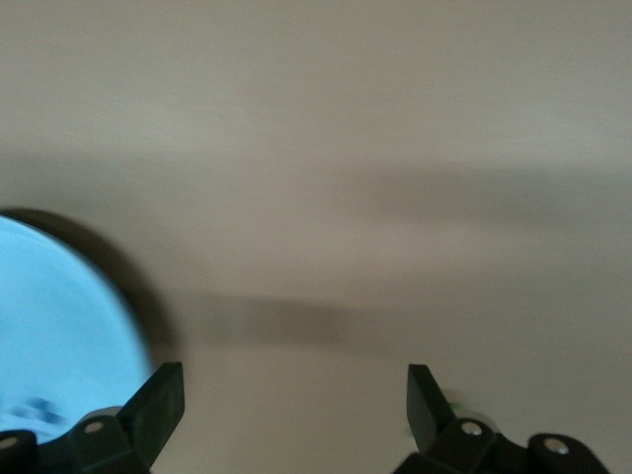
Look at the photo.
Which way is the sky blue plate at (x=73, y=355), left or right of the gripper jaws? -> From what I can see, left.
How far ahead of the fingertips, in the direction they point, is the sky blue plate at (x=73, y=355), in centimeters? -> 7.4 cm or so.
